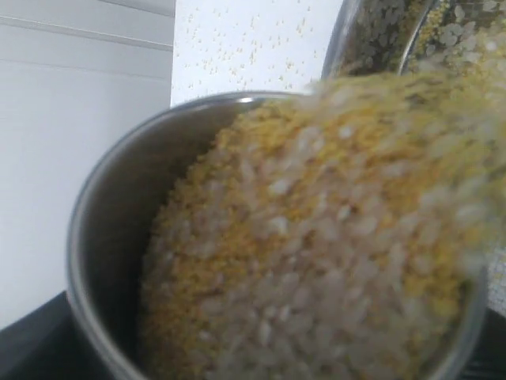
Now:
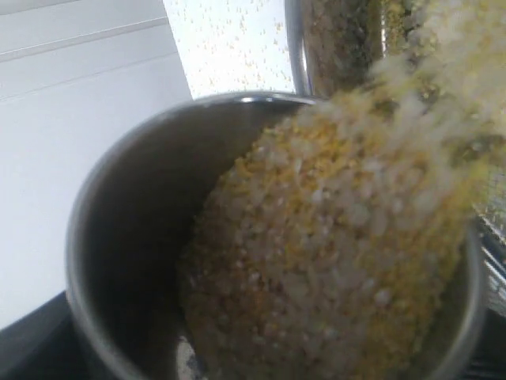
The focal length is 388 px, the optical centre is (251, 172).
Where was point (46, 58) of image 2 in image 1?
[18, 32]
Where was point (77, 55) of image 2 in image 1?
[51, 42]
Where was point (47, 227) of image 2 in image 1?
out of view
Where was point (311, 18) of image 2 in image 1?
[350, 47]
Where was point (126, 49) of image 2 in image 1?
[102, 55]
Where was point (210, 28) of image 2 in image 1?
[218, 51]
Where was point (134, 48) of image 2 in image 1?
[111, 57]
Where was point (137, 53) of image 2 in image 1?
[112, 63]
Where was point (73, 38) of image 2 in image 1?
[55, 25]
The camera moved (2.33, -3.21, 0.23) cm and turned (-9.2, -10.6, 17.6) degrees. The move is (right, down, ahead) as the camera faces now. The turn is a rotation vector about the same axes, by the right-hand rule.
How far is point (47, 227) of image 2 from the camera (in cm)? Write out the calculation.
Match in image 1: out of view, so can't triangulate
Depth by eye ≈ 73.5 cm
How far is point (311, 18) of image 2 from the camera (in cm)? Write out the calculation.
Match in image 1: (350, 47)
Lens distortion: small
Without the rotation = (350, 47) rotated by (9.2, 10.6, -17.6) degrees = (381, -76)
Disparity in y = -76 - 18 = -94 px
Pixels from centre = -76 - 172 = -248 px
Depth = (focal length · move down - pixels from centre · move ahead) / disparity = (388 · (-3.21) - (-248) · 0.23) / (-94) = (-1245.48 - (-57.04)) / (-94) = -1188.44 / (-94) = 12.6 cm
